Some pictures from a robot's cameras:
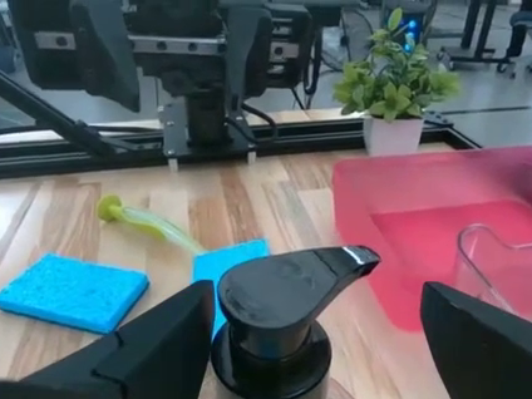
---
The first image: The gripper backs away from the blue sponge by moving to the right.
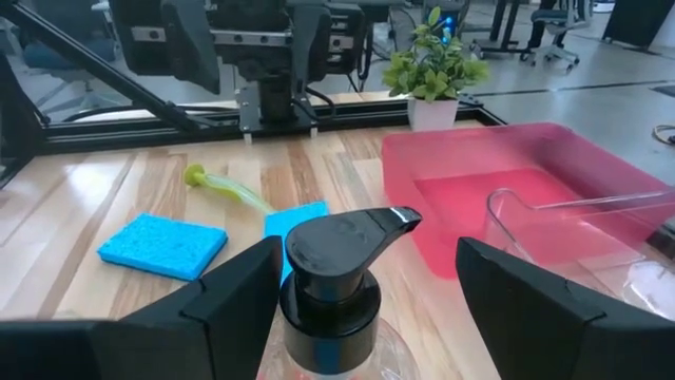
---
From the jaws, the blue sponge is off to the left as seen in the photo.
